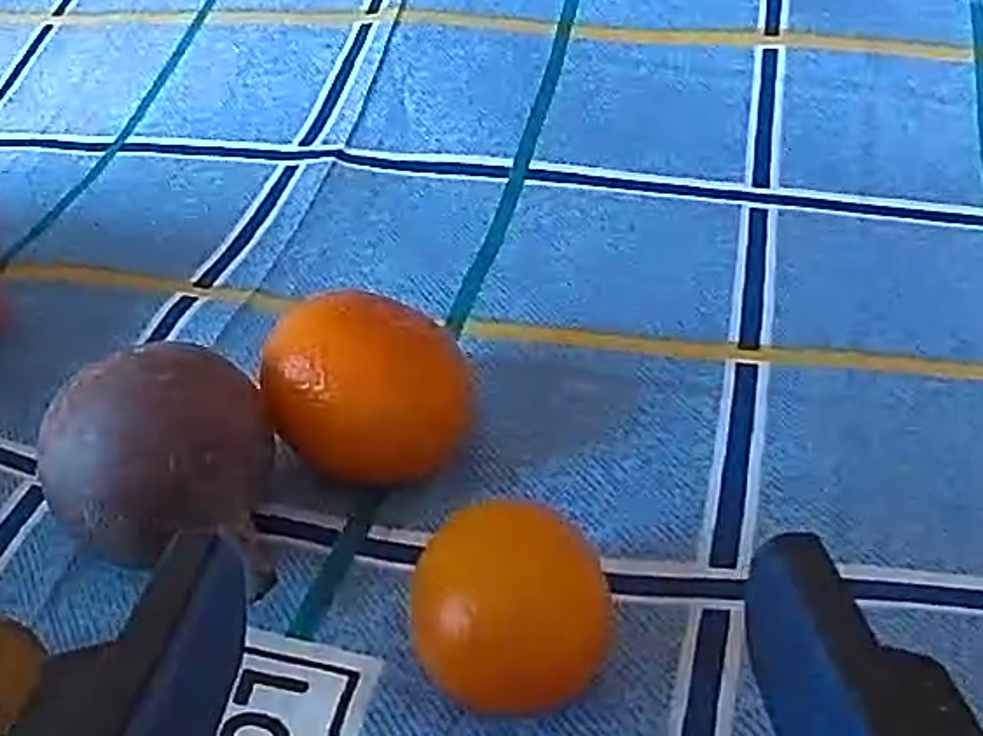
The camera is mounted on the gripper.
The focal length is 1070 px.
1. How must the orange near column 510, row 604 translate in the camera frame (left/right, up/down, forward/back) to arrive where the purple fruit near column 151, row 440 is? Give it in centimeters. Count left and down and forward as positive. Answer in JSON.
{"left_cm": 6.7, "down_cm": -2.3, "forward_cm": 2.1}
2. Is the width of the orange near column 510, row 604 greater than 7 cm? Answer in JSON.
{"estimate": false}
